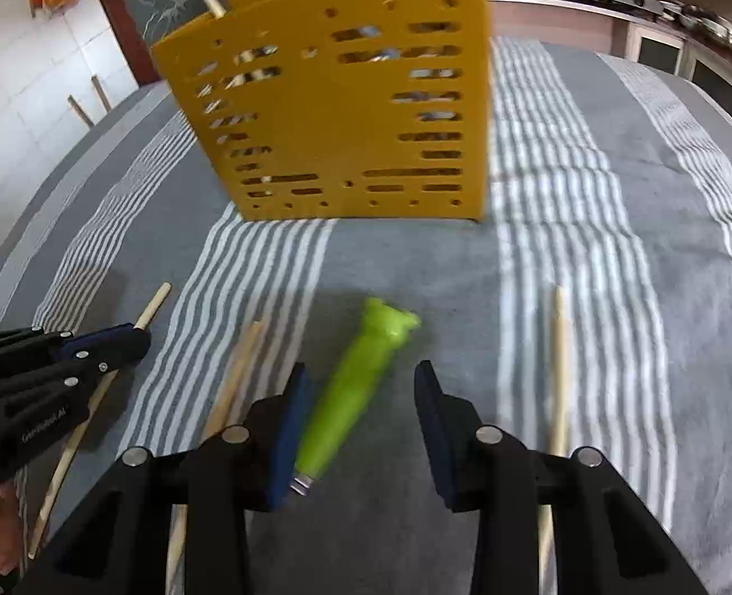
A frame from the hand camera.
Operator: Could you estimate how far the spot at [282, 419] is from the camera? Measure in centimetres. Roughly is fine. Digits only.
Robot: 9
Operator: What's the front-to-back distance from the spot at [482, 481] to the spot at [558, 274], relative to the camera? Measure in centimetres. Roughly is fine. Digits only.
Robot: 8
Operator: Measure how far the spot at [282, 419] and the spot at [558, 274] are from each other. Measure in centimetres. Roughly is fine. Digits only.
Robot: 14
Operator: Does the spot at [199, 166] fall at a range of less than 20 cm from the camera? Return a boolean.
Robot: False
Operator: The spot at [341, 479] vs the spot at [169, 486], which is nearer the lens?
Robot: spot at [169, 486]
